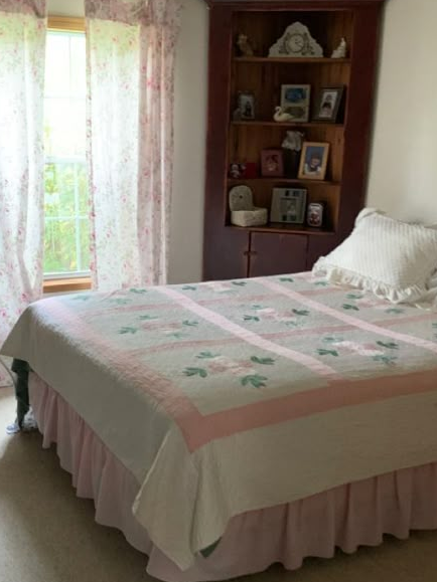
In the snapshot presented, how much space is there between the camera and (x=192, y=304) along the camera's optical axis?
3.14 metres

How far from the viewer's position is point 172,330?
2.76m

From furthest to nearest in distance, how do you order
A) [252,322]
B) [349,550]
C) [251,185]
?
[251,185], [252,322], [349,550]

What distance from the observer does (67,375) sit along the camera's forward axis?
2.67 m

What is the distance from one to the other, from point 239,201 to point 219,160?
0.29 m

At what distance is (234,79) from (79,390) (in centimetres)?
263

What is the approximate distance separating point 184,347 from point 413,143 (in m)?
2.04

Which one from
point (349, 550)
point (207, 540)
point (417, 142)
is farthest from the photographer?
point (417, 142)

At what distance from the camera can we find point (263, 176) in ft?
15.0

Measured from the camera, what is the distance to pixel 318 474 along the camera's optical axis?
2.23 m

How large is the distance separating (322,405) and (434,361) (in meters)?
0.51

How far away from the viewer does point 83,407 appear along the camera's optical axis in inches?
99.6

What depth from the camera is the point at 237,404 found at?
7.00 ft

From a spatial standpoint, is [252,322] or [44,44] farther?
[44,44]

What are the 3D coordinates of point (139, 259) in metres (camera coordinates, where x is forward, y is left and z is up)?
(4.39, 0.49, 0.19)

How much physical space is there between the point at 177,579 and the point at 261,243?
2617 mm

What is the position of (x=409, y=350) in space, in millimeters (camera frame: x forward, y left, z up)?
(2586, -694, -218)

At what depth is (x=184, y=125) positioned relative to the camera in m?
4.46

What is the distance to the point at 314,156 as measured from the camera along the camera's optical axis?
4.44 m

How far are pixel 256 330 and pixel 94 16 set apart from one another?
222cm

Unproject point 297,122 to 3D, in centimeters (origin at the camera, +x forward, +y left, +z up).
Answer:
(433, -47, 100)

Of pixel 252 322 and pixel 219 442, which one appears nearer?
pixel 219 442
